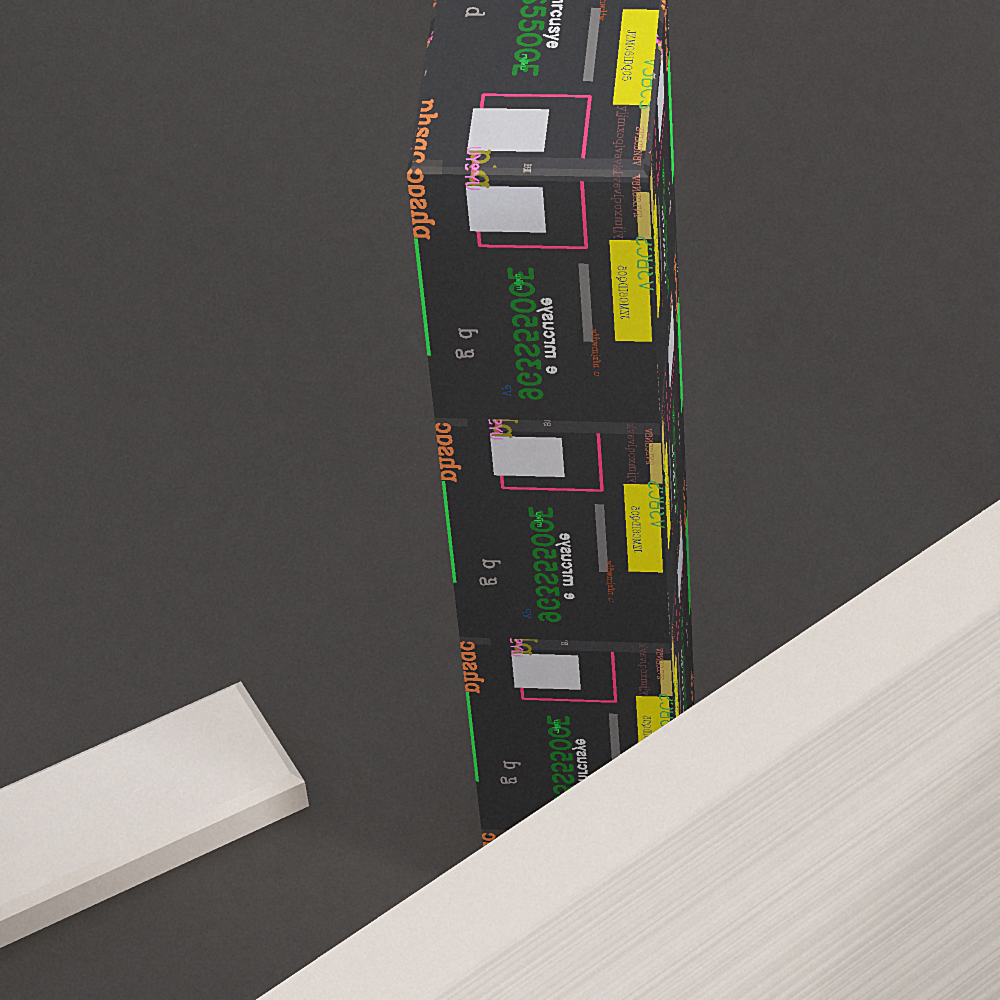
the box at pixel (555, 381) observed depth (cm)	60.1
straight-line distance the box at pixel (555, 381) to pixel (724, 941) (cm)	15.1
pixel (555, 597) camera depth (cm)	64.3
lens-to-pixel (724, 941) distance (cm)	47.3
